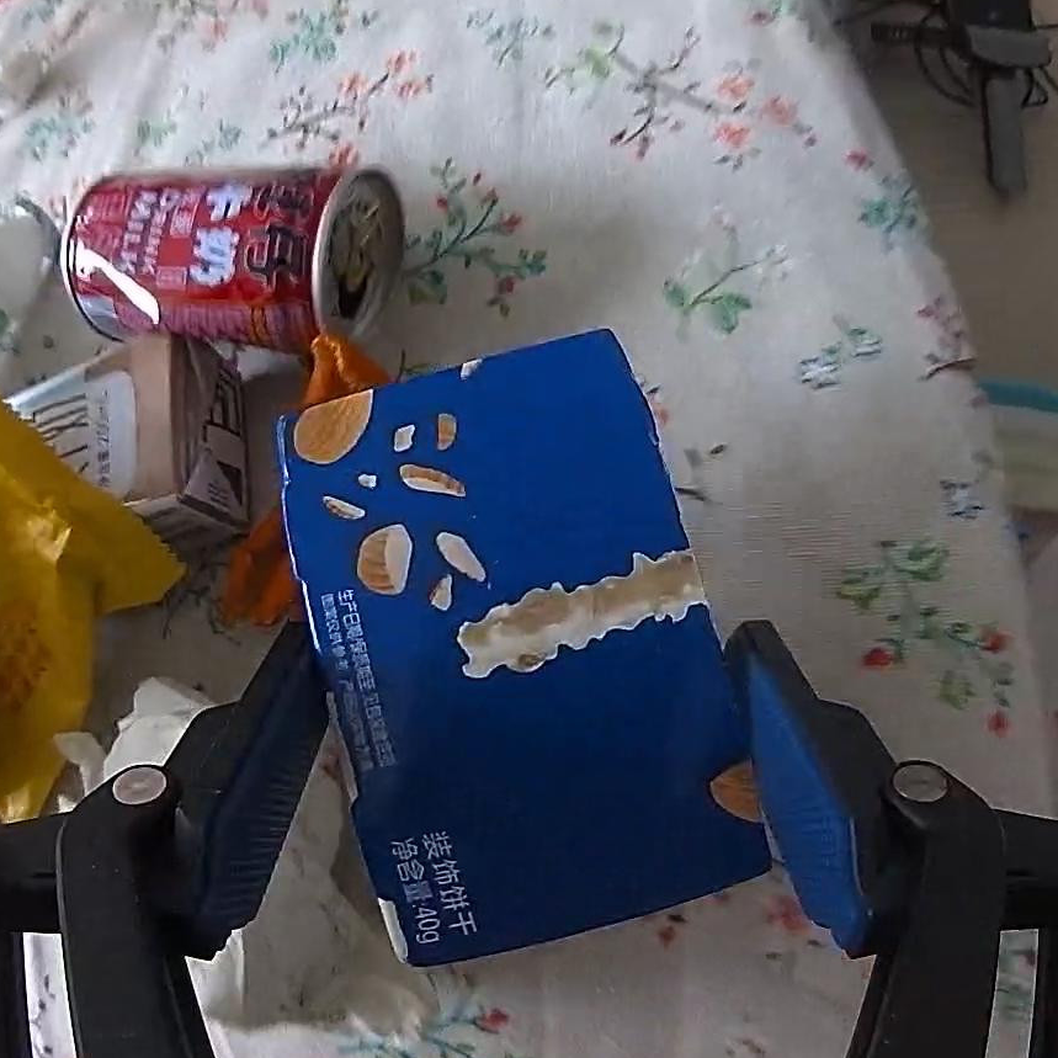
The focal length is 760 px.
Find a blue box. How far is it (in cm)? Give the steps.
Position in the image: (536, 739)
Edges: (333, 700), (702, 597)
Size in pixels = √((702 − 333)² + (700 − 597)²) = 383 px
Actual size ≈ 5.6 cm
Depth = focal length × actual size / size in pixels = 760 × 5.6 / 383 = 11.1 cm
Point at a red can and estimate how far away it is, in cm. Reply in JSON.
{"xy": [228, 255], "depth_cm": 16.0}
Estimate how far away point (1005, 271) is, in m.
0.512
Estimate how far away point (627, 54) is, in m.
0.221
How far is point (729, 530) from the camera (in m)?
0.166
